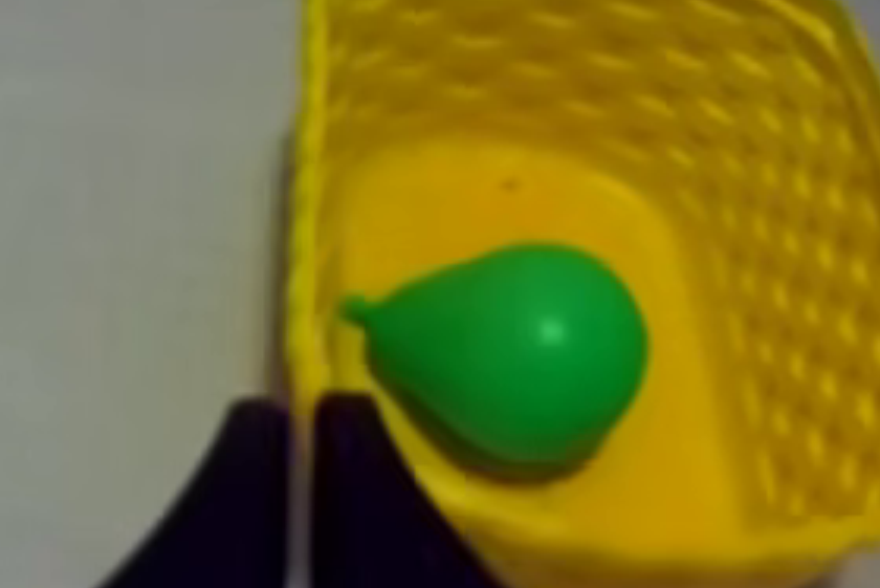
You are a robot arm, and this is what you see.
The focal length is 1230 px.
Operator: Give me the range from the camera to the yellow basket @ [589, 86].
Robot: Roughly 41.9 centimeters from the viewpoint.
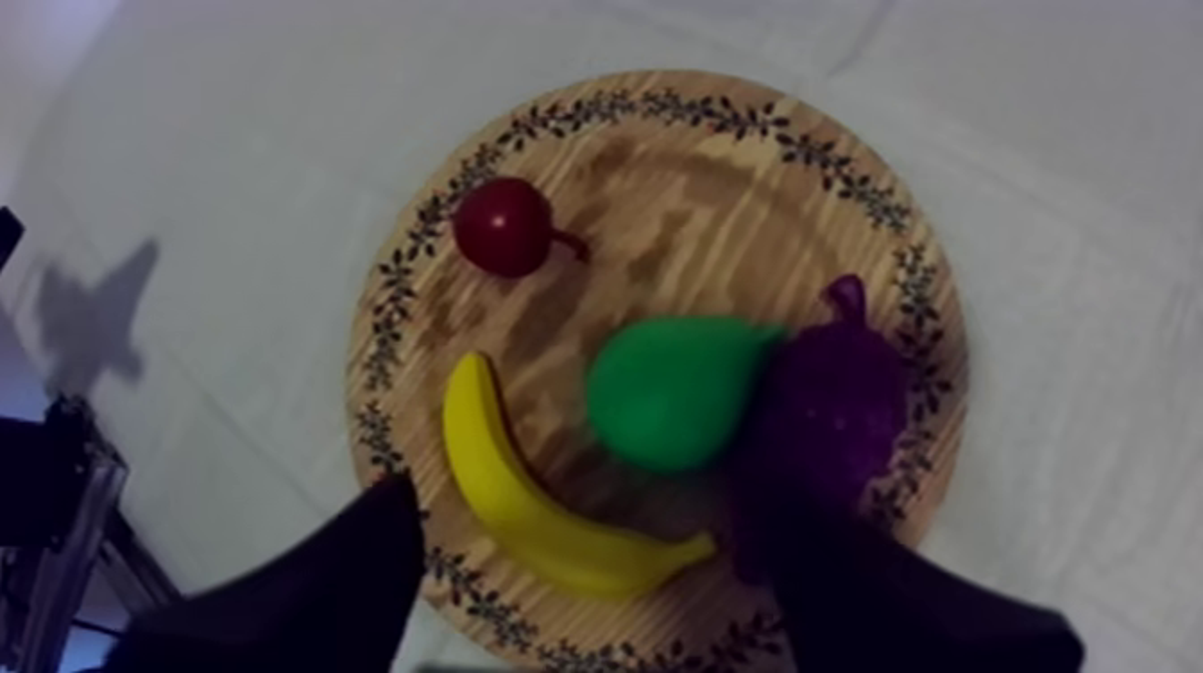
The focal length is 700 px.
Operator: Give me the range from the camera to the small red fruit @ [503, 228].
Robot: Roughly 31.1 centimeters from the viewpoint.
